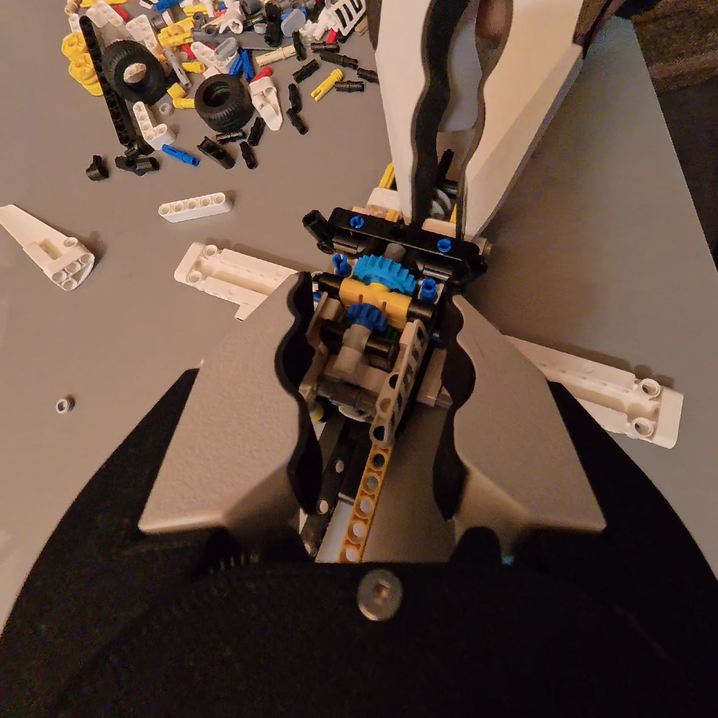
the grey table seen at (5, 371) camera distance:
0.229 meters
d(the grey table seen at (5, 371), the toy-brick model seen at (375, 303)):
0.226 meters
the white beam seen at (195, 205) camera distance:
0.213 meters
